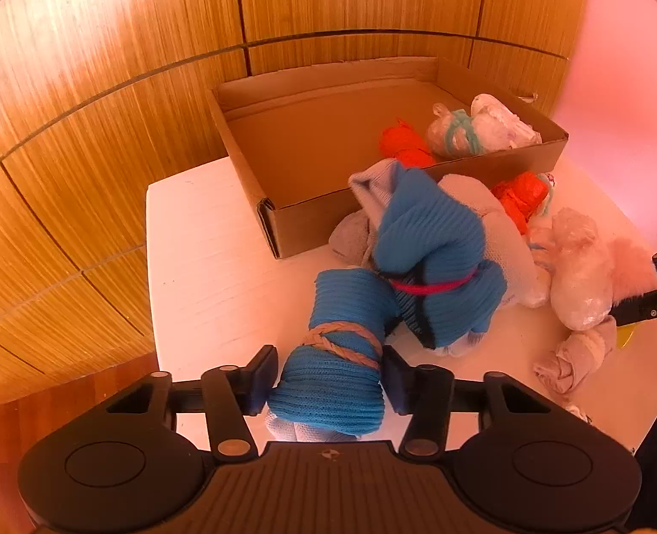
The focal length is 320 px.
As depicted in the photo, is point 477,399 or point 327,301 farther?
point 327,301

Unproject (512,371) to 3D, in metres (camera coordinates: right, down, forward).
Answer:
(0.105, 0.058, 0.155)

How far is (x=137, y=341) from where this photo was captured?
0.551 metres

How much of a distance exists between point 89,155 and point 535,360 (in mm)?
448

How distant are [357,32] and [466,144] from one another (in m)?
0.208

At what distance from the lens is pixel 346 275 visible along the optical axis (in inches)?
5.64

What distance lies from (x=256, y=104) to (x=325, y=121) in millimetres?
82

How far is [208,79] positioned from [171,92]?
0.041 metres

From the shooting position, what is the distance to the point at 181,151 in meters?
0.333

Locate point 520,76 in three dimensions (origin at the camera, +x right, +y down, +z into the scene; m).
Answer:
(0.338, -0.346, 0.427)

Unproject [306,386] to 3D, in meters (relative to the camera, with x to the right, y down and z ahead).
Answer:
(-0.008, 0.045, 0.115)

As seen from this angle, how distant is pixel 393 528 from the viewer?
38 millimetres

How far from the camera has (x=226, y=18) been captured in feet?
0.785

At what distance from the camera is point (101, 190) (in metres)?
0.313

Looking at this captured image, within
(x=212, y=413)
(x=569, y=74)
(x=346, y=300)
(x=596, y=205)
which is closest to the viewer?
(x=212, y=413)

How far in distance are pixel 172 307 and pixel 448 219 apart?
0.529ft

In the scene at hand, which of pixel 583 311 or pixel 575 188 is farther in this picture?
pixel 575 188

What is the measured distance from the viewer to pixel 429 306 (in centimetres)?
13.8

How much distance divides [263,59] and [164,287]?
10.29 inches

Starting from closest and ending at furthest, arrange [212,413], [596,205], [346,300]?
[212,413], [346,300], [596,205]

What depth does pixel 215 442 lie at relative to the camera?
0.199 ft

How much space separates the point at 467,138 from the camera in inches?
8.80

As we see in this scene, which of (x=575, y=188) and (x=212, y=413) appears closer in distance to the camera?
(x=212, y=413)
